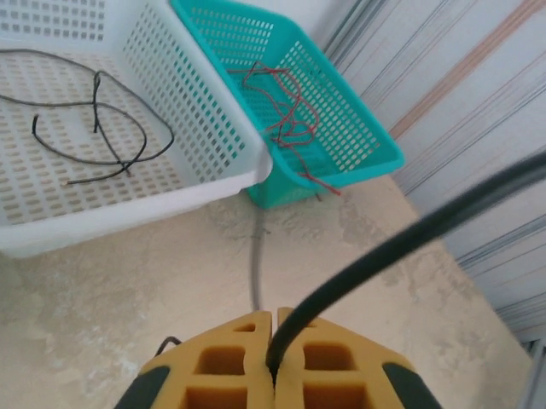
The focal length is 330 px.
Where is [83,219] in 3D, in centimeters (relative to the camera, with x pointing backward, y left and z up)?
(-20.9, 11.8, -1.1)

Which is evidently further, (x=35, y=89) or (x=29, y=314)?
(x=35, y=89)

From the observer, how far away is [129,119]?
408 mm

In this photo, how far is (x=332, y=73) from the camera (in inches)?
22.25

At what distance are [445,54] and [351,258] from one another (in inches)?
17.54

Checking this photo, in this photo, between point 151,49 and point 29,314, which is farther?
point 151,49

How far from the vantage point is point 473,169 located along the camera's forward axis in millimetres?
630

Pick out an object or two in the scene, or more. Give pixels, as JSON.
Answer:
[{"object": "black cable", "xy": [401, 247]}]

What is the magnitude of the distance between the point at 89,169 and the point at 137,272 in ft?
0.40

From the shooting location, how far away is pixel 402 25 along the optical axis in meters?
0.67

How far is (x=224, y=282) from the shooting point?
0.36 metres

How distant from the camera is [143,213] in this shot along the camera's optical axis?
235mm

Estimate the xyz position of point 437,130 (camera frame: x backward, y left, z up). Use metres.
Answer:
(-0.662, -0.336, 0.144)

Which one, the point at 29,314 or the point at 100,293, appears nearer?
the point at 29,314

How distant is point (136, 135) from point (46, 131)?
9.1 centimetres

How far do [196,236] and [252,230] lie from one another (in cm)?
7.6

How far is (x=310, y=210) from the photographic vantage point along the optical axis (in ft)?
1.62

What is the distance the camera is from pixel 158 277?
0.32 m
